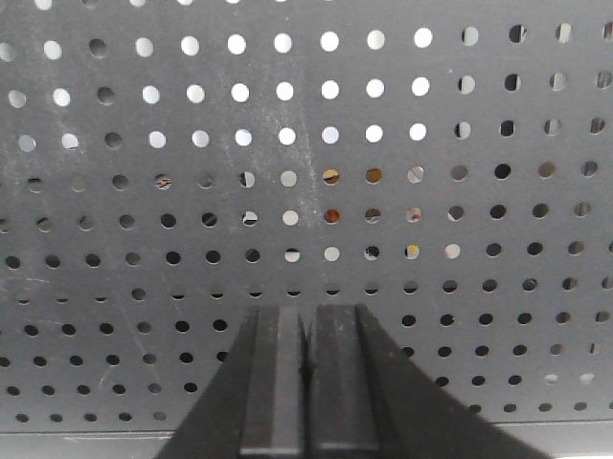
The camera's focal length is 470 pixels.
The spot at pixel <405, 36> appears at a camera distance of 16 cm.
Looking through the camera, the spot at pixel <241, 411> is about 7 cm away.
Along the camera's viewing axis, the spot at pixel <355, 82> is 16 cm out.
